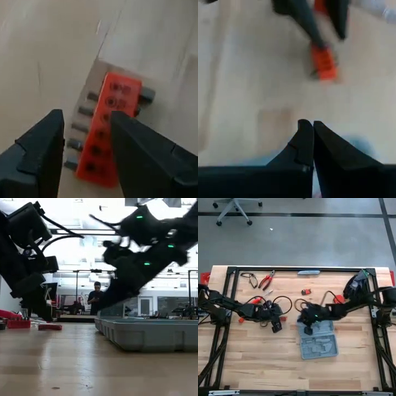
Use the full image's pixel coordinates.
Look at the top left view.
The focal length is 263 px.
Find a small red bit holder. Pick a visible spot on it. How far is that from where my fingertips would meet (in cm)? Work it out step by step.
Where the fingertips would meet: at (86, 123), depth ~ 11.0 cm
Small red bit holder: at (107, 128), depth ~ 10.8 cm
Ahead = object depth - fingertip depth = 10.8 - 11.0 = -0.2 cm
Right of the fingertips ~ 0.8 cm
Down from the fingertips ~ 0.2 cm
Total distance = sqrt(ahead**2 + right**2 + down**2) = sqrt((-0.2)**2 + 0.8**2 + 0.2**2) = 0.8 cm
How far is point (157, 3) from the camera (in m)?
0.15
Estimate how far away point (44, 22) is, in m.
0.15
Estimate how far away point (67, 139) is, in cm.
12.0
